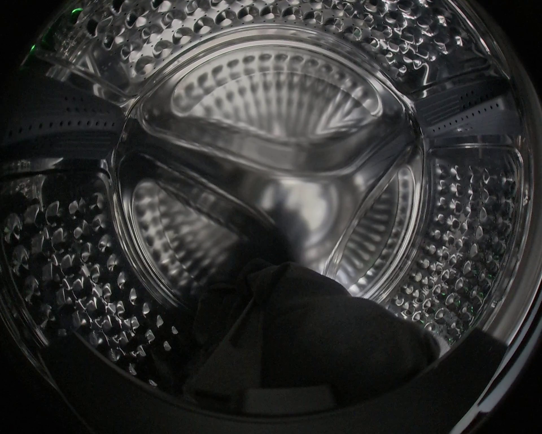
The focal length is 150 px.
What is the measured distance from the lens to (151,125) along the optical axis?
126 millimetres

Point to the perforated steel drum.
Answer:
(468, 227)

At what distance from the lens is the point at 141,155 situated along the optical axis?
0.442 feet
